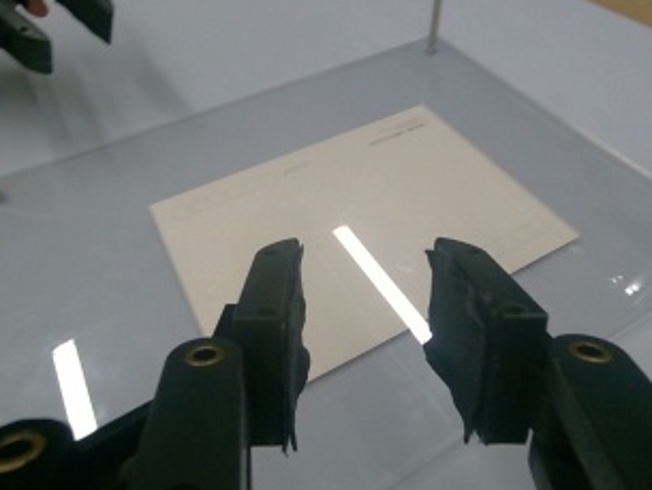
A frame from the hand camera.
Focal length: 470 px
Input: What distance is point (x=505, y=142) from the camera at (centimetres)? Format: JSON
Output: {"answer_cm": 28.2}
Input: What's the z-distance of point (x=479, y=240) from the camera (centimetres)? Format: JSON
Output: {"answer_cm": 23.4}
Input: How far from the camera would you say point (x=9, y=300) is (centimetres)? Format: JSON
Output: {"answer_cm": 21.8}
